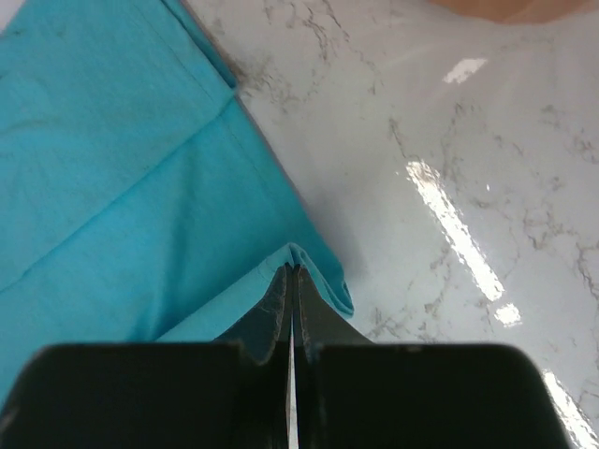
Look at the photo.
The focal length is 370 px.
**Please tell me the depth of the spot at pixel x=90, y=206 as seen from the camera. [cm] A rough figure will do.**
Its depth is about 22 centimetres.

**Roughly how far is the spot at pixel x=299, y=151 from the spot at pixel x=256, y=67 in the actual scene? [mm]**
Somewhere around 48 millimetres.

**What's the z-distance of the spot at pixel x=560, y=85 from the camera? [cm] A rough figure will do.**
I'd estimate 16 centimetres.

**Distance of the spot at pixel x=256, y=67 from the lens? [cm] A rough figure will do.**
Roughly 19 centimetres.

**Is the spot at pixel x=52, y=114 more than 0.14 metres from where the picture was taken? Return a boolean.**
true

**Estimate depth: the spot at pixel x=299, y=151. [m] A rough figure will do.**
About 0.19 metres.

